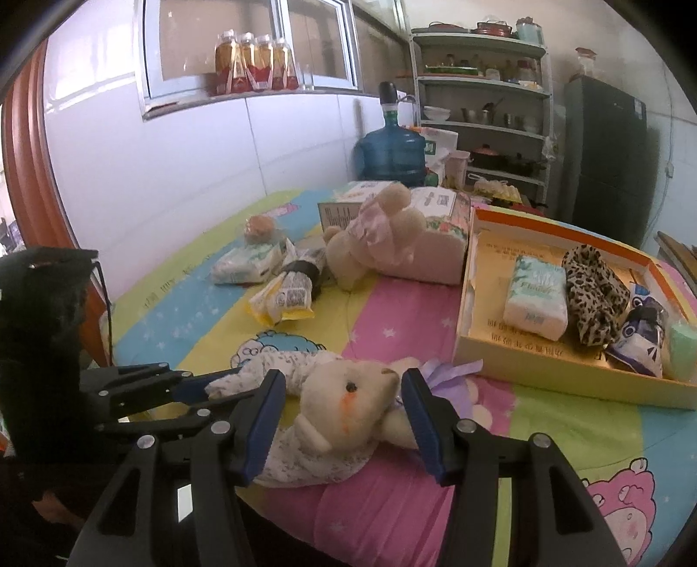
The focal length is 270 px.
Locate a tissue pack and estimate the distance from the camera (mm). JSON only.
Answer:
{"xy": [537, 297], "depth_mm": 165}

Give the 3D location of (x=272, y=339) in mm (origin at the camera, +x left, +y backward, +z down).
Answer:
(60, -215, 28)

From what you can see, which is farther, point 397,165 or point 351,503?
point 397,165

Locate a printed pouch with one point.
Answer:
[641,339]

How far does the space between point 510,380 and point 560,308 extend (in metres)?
0.071

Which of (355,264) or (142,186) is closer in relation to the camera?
(355,264)

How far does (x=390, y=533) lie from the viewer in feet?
0.311

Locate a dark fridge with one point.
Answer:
(605, 156)

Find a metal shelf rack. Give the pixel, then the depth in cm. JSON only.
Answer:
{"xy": [484, 127], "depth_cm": 141.0}

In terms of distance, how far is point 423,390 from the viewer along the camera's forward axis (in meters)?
0.099

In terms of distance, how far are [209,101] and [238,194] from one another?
0.236m

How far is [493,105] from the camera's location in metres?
1.394

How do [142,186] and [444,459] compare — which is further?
[142,186]

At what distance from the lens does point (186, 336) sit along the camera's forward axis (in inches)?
9.11

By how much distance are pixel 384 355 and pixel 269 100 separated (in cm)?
68.3

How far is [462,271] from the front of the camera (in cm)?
22.9

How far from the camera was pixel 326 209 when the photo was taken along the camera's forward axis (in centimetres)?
27.0

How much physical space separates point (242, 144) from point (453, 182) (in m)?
1.183

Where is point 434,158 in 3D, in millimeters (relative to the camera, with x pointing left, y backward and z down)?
(-451, -1164, -748)

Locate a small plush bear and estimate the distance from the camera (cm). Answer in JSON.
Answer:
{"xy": [349, 404], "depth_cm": 11.5}

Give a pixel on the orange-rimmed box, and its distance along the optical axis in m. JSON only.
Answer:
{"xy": [562, 384], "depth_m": 0.127}

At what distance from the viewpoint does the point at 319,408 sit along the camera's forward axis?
4.60 inches

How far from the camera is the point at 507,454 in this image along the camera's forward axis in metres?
0.064
